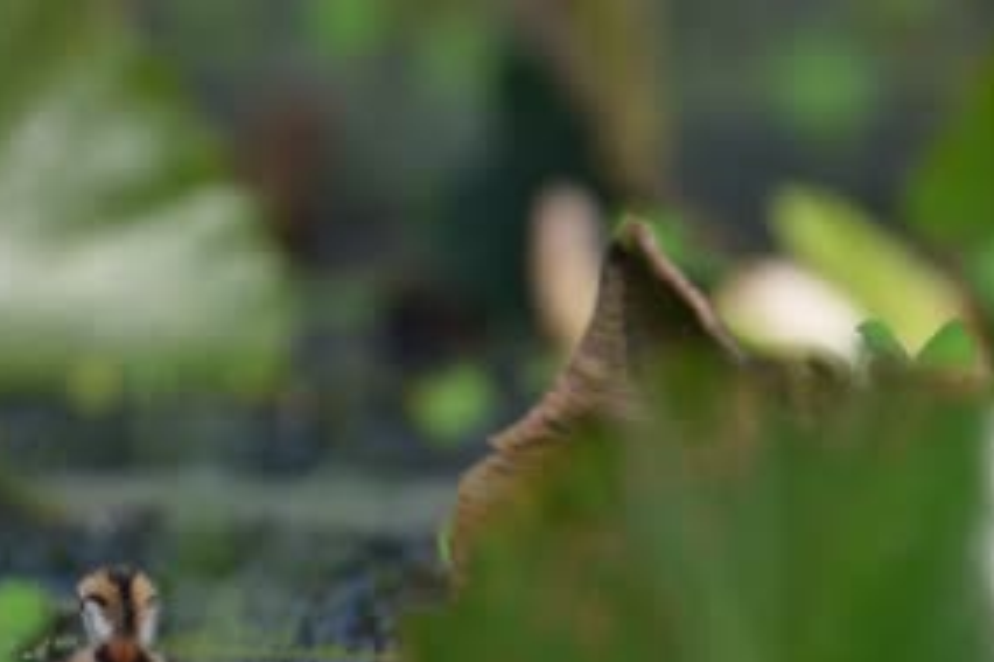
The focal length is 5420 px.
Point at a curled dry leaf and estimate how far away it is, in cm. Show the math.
Location: (596, 373)
Edge pixels: (453, 565), (684, 274)
Size in the image = √((684 − 453)² + (565 − 274)²) = 372 px
True size ≈ 8.5 cm
Depth = focal length × true size ÷ size in the image = 5420 × 8.5 ÷ 372 = 123.8 cm
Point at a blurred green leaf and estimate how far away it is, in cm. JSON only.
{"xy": [726, 614], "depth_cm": 103.0}
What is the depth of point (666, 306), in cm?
123.7
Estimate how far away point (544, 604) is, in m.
1.028
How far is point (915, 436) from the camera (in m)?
1.036
